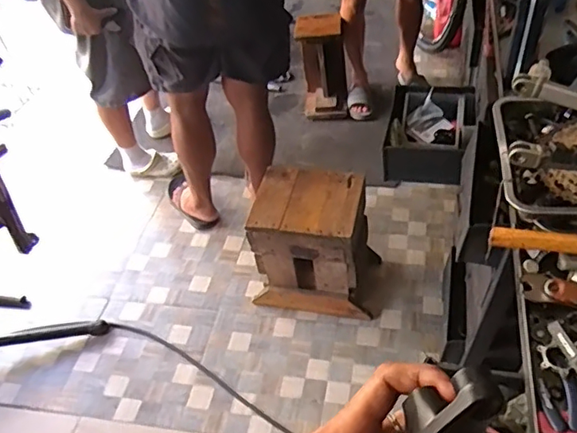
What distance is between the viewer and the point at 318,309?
5.704ft

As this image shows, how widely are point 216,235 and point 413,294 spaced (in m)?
0.76

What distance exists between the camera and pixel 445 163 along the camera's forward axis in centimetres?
142.8

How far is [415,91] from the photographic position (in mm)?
1550

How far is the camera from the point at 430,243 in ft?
6.24

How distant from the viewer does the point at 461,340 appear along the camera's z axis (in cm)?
132.7

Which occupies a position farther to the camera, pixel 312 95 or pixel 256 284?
pixel 312 95

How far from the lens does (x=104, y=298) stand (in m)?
1.96

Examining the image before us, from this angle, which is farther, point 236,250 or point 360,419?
point 236,250

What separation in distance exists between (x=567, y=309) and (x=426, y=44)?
7.491 feet

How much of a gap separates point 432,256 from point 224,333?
757 mm

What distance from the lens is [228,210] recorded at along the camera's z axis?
212.0 centimetres

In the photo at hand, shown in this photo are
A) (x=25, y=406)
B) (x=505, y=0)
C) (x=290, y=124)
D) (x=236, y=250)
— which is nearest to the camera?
(x=505, y=0)

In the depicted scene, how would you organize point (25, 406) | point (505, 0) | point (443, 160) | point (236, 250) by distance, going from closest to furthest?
point (505, 0)
point (443, 160)
point (25, 406)
point (236, 250)

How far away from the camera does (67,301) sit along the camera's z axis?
6.454 ft

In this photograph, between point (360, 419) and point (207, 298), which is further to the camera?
point (207, 298)

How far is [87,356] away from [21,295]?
395 mm

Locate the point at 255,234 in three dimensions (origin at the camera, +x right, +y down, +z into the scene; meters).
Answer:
(-0.092, 0.050, 1.524)

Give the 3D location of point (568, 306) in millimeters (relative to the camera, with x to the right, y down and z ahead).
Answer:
(364, 117, 681)

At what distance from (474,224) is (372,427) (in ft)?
2.51

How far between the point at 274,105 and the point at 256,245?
3.696 ft

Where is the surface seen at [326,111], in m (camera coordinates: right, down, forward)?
(0.175, -0.477, 2.457)

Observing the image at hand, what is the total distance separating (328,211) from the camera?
4.961 ft
